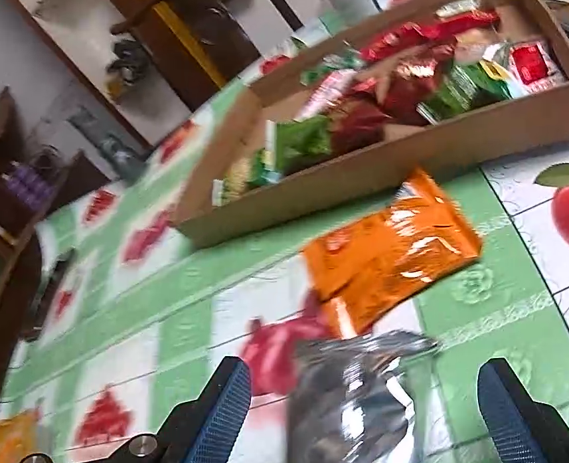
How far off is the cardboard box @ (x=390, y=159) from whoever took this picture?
21.2 centimeters.
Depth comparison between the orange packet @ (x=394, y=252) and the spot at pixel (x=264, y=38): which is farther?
The spot at pixel (x=264, y=38).
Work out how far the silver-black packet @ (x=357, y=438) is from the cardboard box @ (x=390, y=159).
14.2 centimeters.
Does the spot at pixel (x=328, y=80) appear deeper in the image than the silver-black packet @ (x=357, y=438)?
Yes.
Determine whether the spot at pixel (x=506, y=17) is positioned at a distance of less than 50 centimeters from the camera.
Yes.
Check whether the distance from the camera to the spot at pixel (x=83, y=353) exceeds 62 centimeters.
No.
